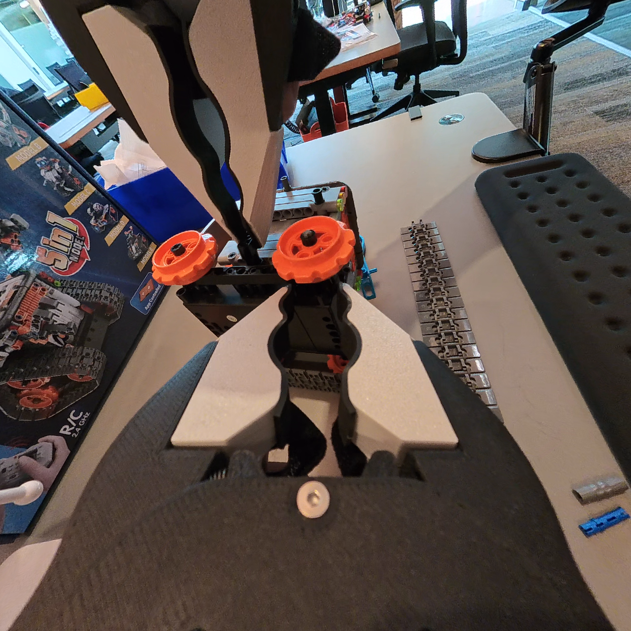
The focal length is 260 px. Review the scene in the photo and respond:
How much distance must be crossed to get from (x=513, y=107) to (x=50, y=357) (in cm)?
261.9

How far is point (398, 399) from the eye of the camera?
2.86 inches

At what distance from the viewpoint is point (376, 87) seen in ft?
8.633

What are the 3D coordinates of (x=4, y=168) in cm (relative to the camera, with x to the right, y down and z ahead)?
(-26.8, -12.6, 22.8)

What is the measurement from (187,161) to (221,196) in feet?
0.071

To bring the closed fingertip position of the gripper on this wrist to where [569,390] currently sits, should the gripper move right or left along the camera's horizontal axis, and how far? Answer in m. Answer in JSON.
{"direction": "right", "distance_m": 0.170}

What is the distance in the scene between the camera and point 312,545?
4.3cm

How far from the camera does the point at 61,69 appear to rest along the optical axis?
2.424 meters

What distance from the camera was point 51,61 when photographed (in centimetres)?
432.5

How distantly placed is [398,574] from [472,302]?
236 millimetres

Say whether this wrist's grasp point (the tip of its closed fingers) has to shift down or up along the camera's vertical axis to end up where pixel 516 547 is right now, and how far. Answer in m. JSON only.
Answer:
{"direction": "down", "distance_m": 0.056}

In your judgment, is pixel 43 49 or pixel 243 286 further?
pixel 43 49

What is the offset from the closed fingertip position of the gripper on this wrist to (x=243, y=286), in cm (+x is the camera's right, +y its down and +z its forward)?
(-4.3, -0.2, 0.5)

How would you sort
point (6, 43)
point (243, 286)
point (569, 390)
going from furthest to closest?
point (6, 43) → point (569, 390) → point (243, 286)

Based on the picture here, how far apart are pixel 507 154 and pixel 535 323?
0.795 feet

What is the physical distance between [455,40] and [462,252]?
2.042 meters

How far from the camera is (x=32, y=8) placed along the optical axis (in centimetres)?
426.3

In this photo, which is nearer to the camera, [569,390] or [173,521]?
[173,521]

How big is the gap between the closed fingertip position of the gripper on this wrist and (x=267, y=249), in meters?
0.043

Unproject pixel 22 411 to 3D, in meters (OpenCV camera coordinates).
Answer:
(-0.250, 0.082, 0.226)

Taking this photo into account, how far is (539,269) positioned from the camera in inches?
8.53

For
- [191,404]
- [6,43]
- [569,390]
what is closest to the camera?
[191,404]

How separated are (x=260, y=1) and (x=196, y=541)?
0.144 meters

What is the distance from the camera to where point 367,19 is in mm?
1470

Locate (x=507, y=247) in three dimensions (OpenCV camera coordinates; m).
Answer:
(0.181, -0.064, 0.250)

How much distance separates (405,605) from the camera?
0.038 meters
